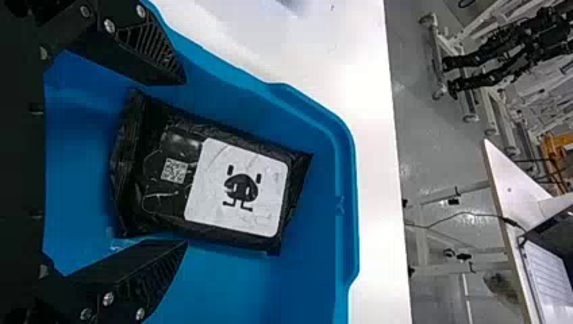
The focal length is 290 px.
Query: Find a white-labelled packet. Give the pixel, then the depth in meters.
Result: 235,188, 0.20 metres
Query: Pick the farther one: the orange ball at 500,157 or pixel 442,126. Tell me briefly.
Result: No orange ball in view, so I can't say.
Query: distance camera pixel 475,111
Give it in meters. Tell me briefly.
Result: Estimated at 3.07 metres.
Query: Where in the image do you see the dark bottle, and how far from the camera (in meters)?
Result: The camera can't see the dark bottle from here.
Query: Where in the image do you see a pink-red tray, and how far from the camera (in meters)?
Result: I can't see the pink-red tray here.
